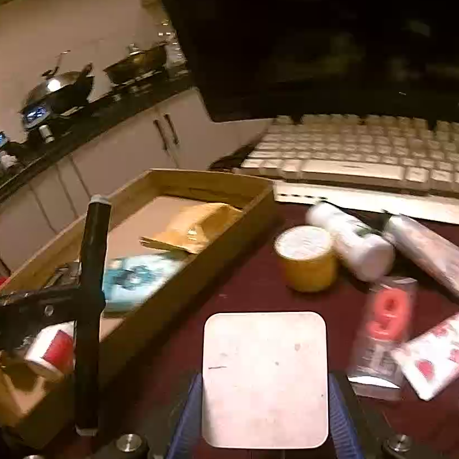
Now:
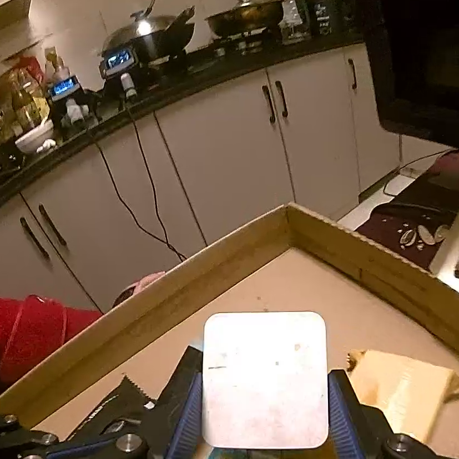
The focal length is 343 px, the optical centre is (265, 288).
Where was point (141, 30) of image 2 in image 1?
[51, 87]
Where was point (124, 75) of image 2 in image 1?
[42, 126]
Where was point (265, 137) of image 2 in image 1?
[160, 160]
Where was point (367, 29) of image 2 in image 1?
[189, 64]
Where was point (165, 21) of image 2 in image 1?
[70, 77]
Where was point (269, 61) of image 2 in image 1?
[157, 99]
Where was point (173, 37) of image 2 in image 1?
[79, 89]
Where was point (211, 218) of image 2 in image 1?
hidden
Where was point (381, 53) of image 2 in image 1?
[198, 72]
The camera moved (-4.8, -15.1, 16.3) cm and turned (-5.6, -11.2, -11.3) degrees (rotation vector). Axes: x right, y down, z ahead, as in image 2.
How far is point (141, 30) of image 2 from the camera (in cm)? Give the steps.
Same point in image 1: (51, 87)
Lens distortion: too large to triangulate
Estimated depth: about 75.5 cm
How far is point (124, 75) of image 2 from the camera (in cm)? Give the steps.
Same point in image 1: (42, 126)
Lens distortion: too large to triangulate
Estimated depth: about 68.8 cm
